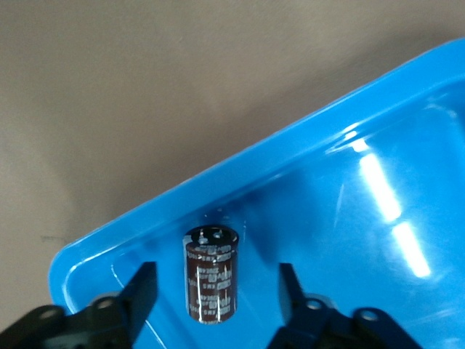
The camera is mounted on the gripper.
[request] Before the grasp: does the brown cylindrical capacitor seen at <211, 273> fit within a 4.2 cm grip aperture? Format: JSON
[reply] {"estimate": true}
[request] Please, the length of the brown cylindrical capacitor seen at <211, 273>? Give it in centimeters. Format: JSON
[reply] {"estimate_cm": 4.9}
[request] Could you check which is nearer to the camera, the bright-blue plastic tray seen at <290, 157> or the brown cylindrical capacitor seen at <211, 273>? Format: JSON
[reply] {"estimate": "bright-blue plastic tray"}
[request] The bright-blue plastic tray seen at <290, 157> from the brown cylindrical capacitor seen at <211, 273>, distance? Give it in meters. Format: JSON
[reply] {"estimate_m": 0.068}
